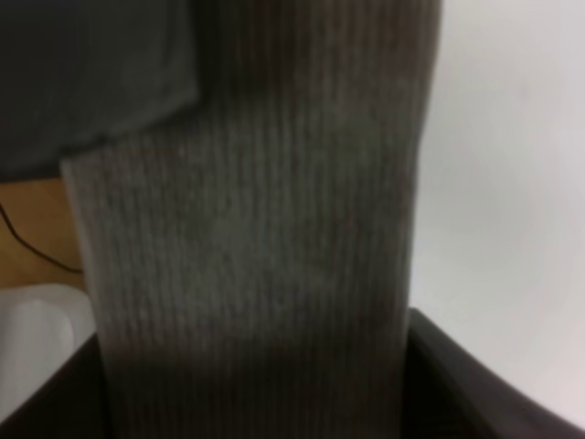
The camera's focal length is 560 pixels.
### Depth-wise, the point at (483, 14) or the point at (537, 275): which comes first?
The point at (537, 275)

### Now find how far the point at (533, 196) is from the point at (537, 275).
~5.5 centimetres

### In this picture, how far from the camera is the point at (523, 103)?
~39.7 centimetres

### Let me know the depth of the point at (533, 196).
~37.6 centimetres

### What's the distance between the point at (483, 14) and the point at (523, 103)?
~7.7 centimetres

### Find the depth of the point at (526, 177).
~38.0 centimetres

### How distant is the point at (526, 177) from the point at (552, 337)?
~10.6 centimetres

